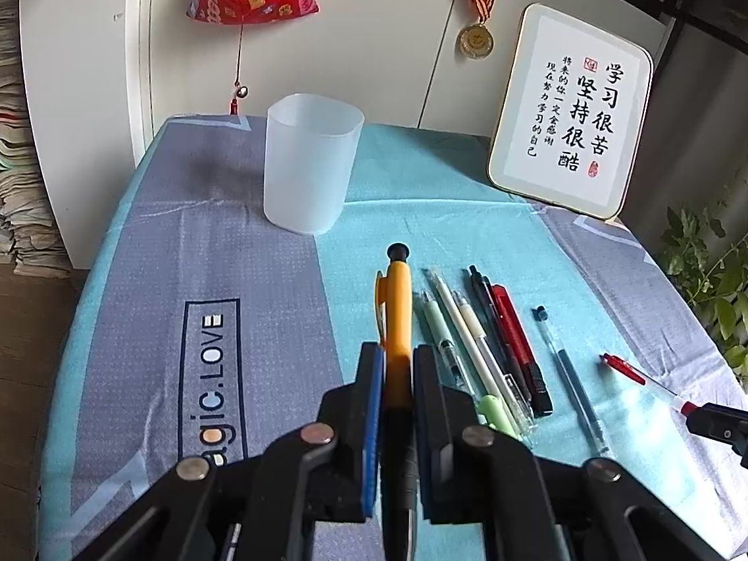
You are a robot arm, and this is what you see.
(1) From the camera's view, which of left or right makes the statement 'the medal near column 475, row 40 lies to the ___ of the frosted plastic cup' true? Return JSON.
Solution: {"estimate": "right"}
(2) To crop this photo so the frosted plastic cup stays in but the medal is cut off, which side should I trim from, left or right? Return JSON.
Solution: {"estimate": "right"}
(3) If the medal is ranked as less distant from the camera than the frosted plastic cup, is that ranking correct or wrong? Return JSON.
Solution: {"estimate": "wrong"}
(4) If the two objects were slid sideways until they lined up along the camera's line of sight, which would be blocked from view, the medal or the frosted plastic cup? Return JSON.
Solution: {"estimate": "the medal"}
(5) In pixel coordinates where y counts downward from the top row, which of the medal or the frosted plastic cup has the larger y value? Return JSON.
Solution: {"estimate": "the frosted plastic cup"}
